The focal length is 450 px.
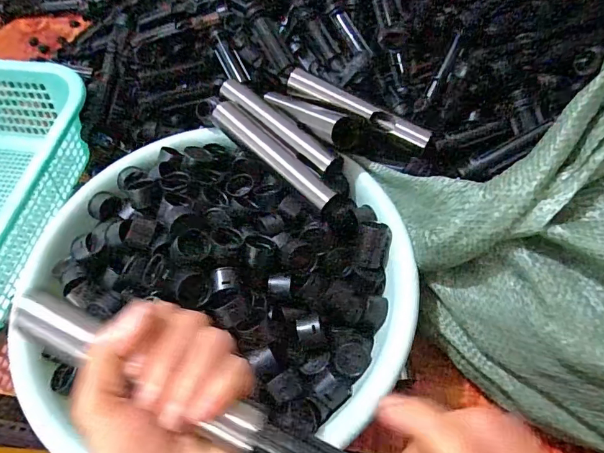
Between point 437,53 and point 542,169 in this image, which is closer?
point 542,169

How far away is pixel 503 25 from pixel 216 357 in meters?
0.377

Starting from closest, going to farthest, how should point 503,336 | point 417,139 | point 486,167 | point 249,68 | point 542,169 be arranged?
point 542,169 < point 503,336 < point 486,167 < point 417,139 < point 249,68

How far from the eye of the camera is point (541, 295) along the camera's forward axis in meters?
0.287

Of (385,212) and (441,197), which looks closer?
(441,197)

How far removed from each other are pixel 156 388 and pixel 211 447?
3.8cm

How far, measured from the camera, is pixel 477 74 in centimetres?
40.7

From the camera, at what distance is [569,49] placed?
374mm

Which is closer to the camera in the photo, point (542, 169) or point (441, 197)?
point (542, 169)

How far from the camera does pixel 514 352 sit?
313 mm

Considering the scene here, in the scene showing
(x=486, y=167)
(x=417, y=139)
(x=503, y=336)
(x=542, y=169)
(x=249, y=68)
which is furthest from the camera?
(x=249, y=68)

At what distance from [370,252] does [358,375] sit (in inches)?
3.81

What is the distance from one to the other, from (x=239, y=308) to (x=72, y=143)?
302 millimetres

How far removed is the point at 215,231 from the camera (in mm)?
330

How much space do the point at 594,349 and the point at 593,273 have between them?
50mm

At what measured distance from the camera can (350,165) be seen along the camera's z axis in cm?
39.2

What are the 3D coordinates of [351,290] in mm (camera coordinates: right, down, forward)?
(39, 50, 350)

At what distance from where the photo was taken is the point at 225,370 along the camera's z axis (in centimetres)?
21.2

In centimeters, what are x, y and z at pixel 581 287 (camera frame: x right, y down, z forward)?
(17.9, 3.9, 28.7)

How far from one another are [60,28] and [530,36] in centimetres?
65.9

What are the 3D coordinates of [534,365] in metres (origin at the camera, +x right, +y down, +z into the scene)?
(0.159, 0.095, 0.307)

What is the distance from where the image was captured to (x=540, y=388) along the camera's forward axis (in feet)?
1.030

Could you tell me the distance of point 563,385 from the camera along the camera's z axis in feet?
0.994
